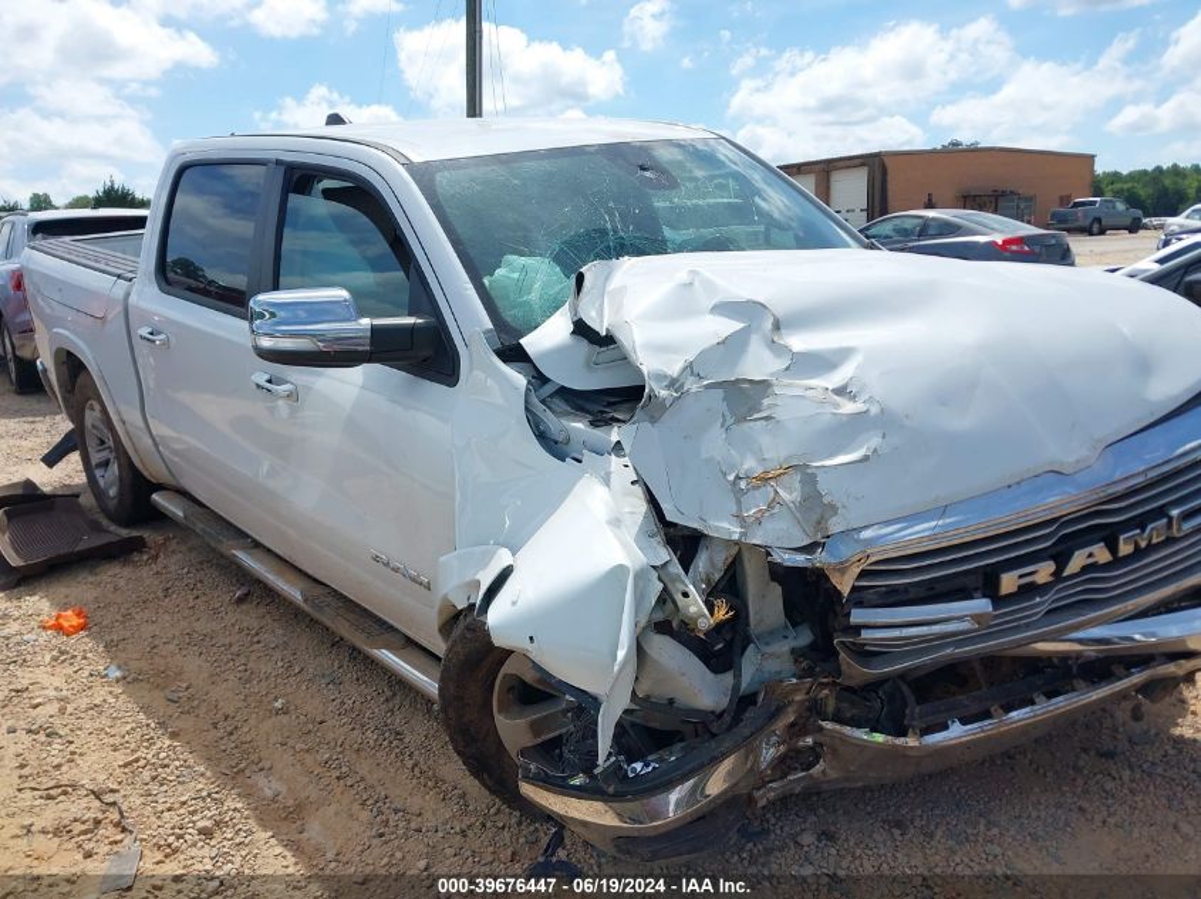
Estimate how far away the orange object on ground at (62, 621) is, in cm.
444.1
